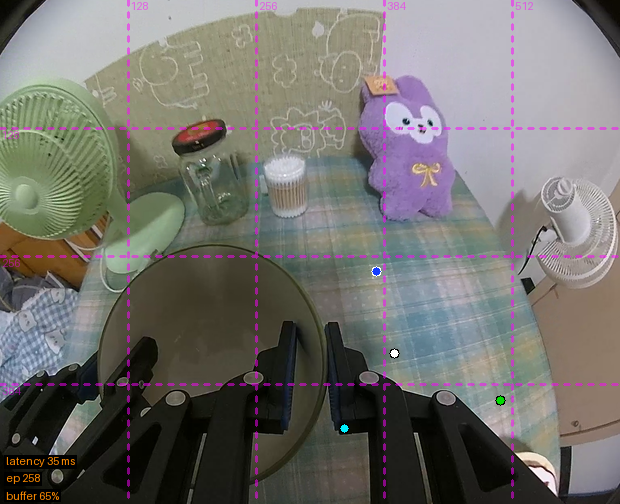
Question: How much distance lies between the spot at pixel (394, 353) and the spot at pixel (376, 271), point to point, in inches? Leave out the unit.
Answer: 4.0

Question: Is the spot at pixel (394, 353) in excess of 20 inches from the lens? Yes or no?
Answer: no

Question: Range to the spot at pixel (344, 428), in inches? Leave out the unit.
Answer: 2.5

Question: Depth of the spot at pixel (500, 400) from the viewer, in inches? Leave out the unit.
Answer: 7.0

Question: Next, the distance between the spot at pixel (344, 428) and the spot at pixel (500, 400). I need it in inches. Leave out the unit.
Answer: 10.0

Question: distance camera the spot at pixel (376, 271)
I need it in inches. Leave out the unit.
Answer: 11.5

